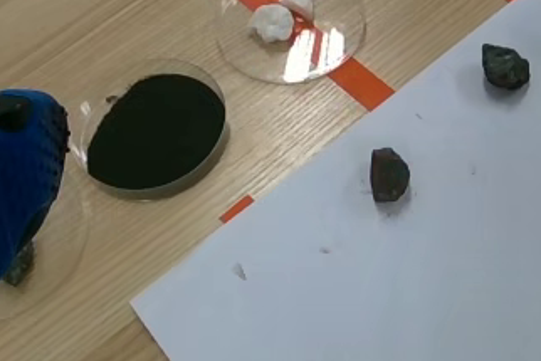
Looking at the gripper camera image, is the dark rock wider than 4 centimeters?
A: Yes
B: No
B
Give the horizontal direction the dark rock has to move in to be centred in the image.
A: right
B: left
B
